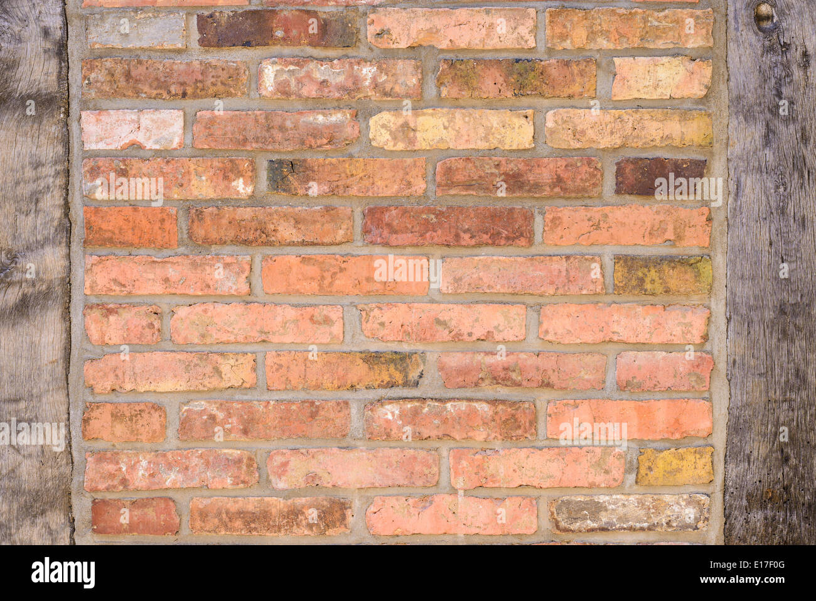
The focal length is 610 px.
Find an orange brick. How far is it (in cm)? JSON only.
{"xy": [351, 468], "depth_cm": 75.6}
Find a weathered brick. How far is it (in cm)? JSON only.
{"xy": [537, 468], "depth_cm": 75.8}
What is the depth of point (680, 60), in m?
0.74
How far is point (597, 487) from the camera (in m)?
0.76
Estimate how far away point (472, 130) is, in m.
0.75
